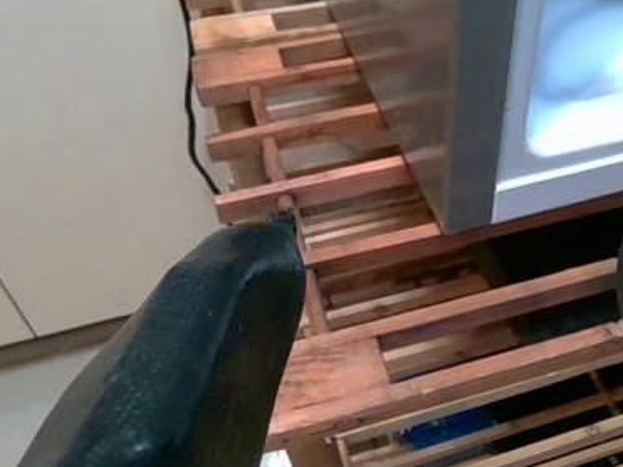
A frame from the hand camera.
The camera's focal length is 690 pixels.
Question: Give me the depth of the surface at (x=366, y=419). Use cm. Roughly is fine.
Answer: around 25 centimeters

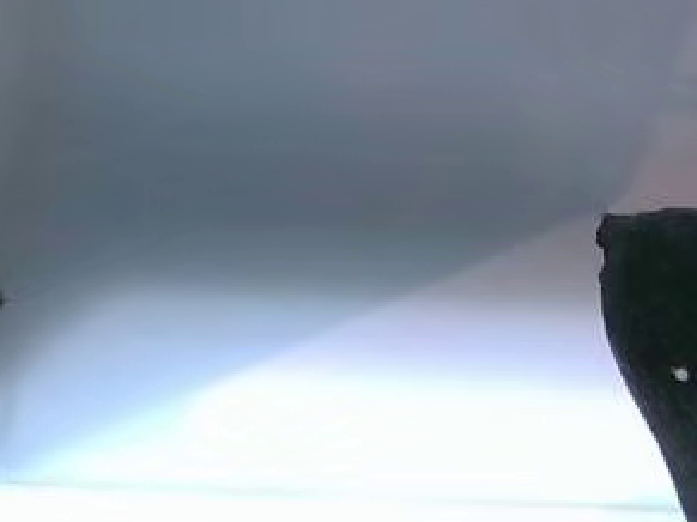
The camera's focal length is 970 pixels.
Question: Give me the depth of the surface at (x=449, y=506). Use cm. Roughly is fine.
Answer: around 28 centimeters

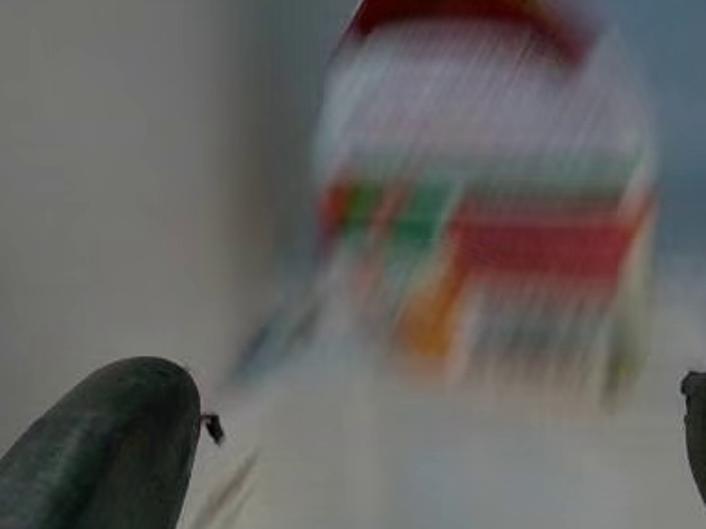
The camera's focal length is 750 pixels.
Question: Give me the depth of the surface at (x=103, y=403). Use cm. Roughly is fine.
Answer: around 8 centimeters

